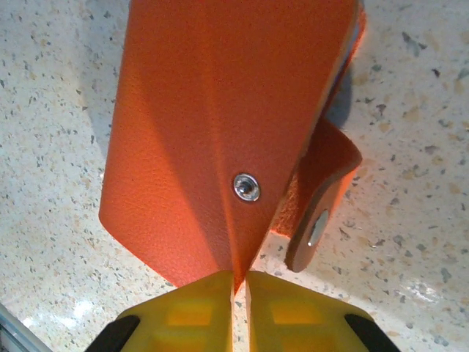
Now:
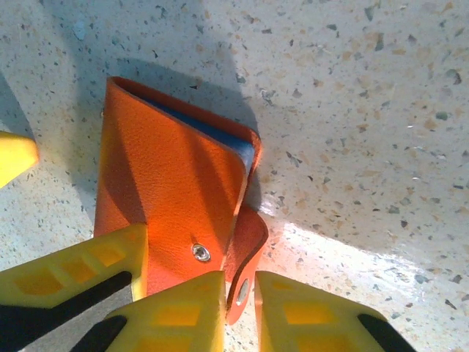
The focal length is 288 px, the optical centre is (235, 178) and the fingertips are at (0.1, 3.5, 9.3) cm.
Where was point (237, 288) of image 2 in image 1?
[311, 223]
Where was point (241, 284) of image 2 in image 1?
[317, 216]
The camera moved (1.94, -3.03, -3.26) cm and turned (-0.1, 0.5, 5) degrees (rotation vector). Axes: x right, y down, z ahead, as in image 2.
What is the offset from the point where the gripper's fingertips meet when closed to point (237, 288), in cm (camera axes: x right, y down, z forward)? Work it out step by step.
In image 1: (311, 223)
Lens distortion: small
With the camera's turn undone = (311, 223) rotated by (0.1, -0.5, -5) degrees = (312, 216)
Parallax in x = 312 - 237 = 75 px
Pixels from centre = 312 - 235 = 77 px
Depth = (focal length * move right - pixels from centre * move ahead) / parallax = (288 * 1.94 - 77 * (-3.26)) / 75 = (558.72 - (-251.02)) / 75 = 809.74 / 75 = 10.8 cm
Right of the camera = (x - centre x) * depth / focal length = (237 - 235) * 10.8 / 288 = 0.1 cm
Down from the camera = (y - centre y) * depth / focal length = (288 - 178) * 10.8 / 288 = 4.1 cm
Offset = (right, down, depth) - fingertips = (0.1, 4.1, 10.8) - (0.1, 3.5, 9.3) = (0.0, 0.6, 1.5) cm
Between the fingers? maybe
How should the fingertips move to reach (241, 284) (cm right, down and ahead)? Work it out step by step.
In image 1: (317, 216)
Lens distortion: small
With the camera's turn undone = (317, 216) rotated by (0.1, -0.5, -5) degrees = (317, 208)
Parallax in x = 317 - 241 = 76 px
Pixels from centre = 317 - 235 = 82 px
Depth = (focal length * move right - pixels from centre * move ahead) / parallax = (288 * 1.94 - 82 * (-3.26)) / 76 = (558.72 - (-267.32)) / 76 = 826.04 / 76 = 10.9 cm
Right of the camera = (x - centre x) * depth / focal length = (241 - 235) * 10.9 / 288 = 0.2 cm
Down from the camera = (y - centre y) * depth / focal length = (284 - 178) * 10.9 / 288 = 4.0 cm
Offset = (right, down, depth) - fingertips = (0.2, 4.0, 10.9) - (0.1, 3.5, 9.3) = (0.1, 0.5, 1.6) cm
Between the fingers? maybe
